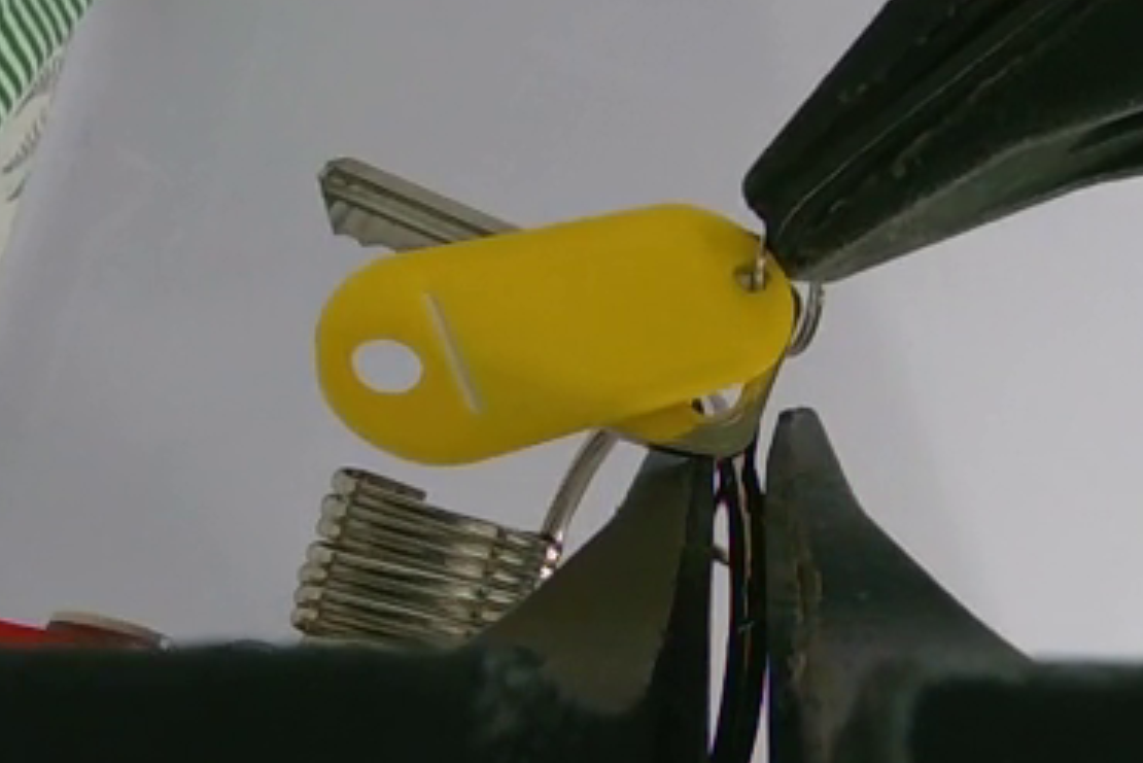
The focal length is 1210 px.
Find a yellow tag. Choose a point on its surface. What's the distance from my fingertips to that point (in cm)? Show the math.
Where the fingertips would meet: at (746, 412), depth ≈ 14.9 cm
Yellow tag: at (600, 322), depth ≈ 12.0 cm
Forward = object depth - fingertip depth = 12.0 - 14.9 = -2.9 cm
Right of the fingertips ≈ -1.4 cm
Down from the fingertips ≈ -1.2 cm
Total distance = √(forward² + right² + down²) = √((-2.9)² + (-1.4)² + (-1.2)²) = 3.4 cm
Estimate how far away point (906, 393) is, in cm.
73.3
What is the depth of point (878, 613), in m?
0.082
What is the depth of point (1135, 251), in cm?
75.0
